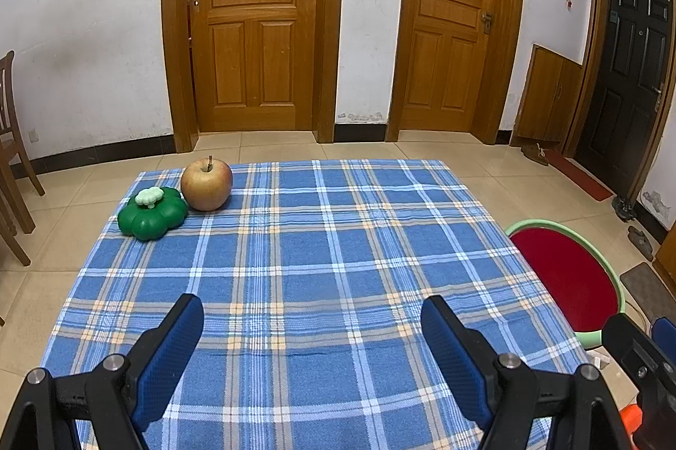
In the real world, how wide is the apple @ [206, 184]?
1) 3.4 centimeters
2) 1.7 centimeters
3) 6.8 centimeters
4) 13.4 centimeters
3
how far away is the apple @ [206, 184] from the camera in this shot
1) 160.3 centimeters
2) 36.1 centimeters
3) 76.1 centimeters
2
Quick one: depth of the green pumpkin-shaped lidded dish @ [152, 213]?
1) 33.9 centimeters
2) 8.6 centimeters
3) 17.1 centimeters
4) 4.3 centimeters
1
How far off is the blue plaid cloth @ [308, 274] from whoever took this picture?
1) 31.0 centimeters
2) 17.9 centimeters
1
